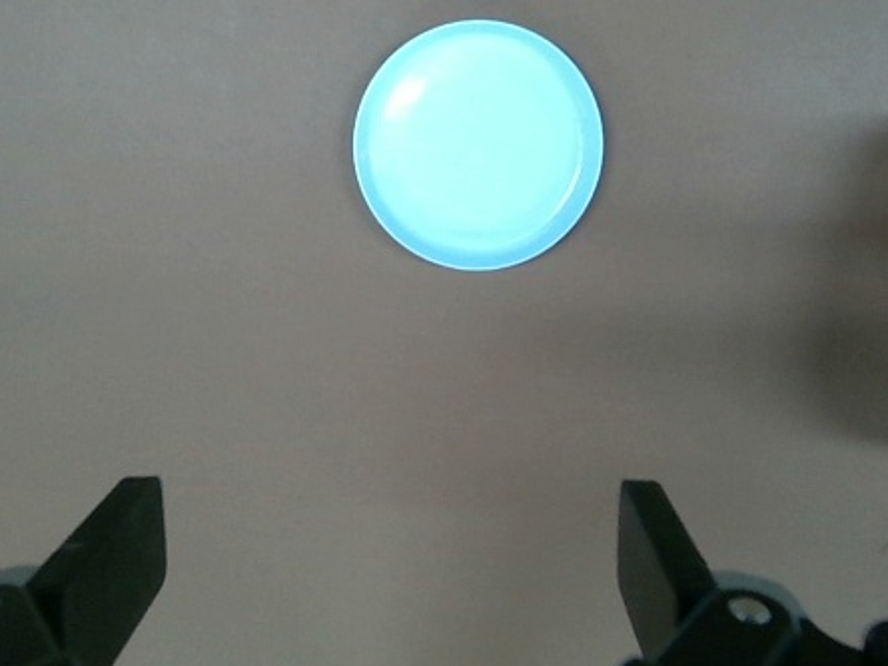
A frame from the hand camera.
State the lateral offset of the light blue plate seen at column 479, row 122 with respect to the gripper tips. Report lengths in cm.
right by 4.0

how much further does the gripper need to advance to be level with the light blue plate
Report lengths in cm. Just the number.
43.3

Find how much the light blue plate is above or below the end effector axis, per the wrist camera. Report lengths in cm.
up by 10.7

